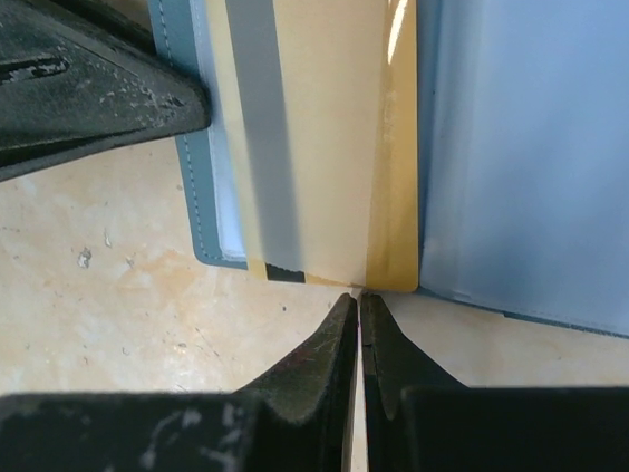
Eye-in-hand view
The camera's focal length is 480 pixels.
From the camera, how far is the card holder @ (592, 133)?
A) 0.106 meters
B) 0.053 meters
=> A) 0.106 meters
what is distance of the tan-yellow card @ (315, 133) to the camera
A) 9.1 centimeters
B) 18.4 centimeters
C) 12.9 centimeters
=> C) 12.9 centimeters
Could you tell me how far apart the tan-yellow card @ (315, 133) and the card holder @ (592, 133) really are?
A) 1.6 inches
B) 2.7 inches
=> B) 2.7 inches
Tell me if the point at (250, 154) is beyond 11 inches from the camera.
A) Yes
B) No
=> B) No
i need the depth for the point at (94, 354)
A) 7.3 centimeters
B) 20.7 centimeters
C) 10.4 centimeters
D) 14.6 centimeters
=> B) 20.7 centimeters
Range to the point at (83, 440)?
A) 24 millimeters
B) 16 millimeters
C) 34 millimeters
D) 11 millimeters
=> C) 34 millimeters
